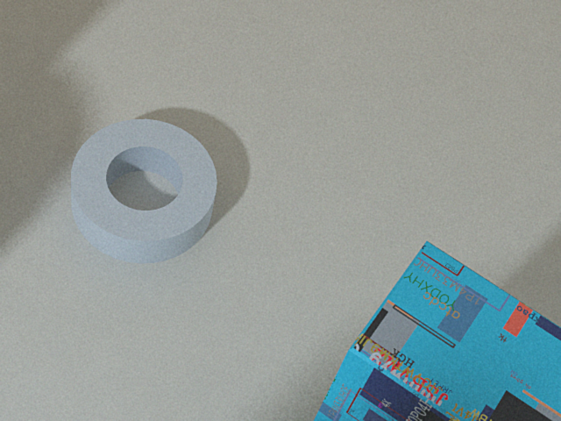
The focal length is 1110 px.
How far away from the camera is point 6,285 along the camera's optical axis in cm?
45.1

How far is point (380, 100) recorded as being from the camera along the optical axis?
1.740ft

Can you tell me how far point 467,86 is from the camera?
54.3 centimetres

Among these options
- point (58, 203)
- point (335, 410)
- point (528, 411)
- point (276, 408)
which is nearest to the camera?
point (528, 411)

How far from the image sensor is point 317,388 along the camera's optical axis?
0.45 m

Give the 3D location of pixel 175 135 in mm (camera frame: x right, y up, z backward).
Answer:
(-45, 32, -478)

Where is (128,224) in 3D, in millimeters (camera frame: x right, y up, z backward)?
(-62, -6, -452)

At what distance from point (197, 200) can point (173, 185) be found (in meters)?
0.03

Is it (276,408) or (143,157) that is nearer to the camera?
(276,408)

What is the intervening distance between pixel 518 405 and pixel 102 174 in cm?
24.4

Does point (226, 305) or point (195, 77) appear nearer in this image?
point (226, 305)

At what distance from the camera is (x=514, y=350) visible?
27.5 centimetres

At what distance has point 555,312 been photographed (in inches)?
19.04

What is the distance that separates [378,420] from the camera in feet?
0.94

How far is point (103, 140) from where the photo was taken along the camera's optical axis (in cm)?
47.1

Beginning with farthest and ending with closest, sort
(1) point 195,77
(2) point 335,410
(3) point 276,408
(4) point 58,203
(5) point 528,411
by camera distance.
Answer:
(1) point 195,77 → (4) point 58,203 → (3) point 276,408 → (2) point 335,410 → (5) point 528,411

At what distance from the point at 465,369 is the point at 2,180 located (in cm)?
26.9

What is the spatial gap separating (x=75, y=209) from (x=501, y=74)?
225 mm

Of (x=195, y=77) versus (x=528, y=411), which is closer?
(x=528, y=411)

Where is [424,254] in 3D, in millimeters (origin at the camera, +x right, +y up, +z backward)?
(37, -11, -285)

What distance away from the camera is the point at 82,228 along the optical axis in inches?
18.24

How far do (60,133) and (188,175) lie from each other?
0.07 metres

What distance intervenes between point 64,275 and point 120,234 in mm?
31
